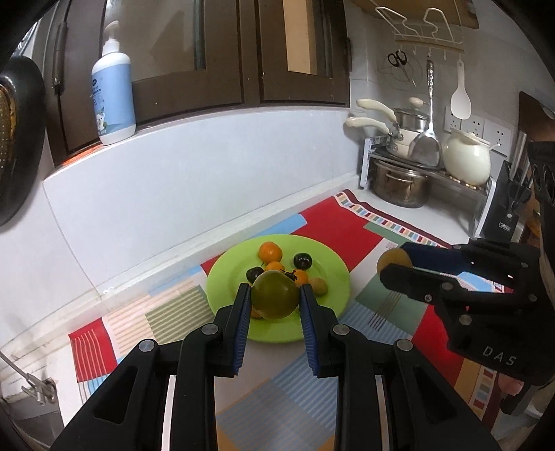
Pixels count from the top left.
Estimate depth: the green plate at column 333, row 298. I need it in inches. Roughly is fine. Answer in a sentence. The green plate at column 333, row 298 has a depth from the camera of 11 in.
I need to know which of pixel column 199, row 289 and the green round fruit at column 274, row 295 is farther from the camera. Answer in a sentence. Comparing how far pixel column 199, row 289 and the green round fruit at column 274, row 295 are from the camera, the farther is pixel column 199, row 289.
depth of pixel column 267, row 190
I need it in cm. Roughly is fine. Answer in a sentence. The range from the camera to pixel column 267, row 190 is 41 cm.
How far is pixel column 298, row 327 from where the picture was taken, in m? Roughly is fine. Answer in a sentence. Pixel column 298, row 327 appears at a camera distance of 0.25 m.
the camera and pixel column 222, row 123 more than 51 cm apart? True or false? false
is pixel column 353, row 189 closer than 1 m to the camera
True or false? true
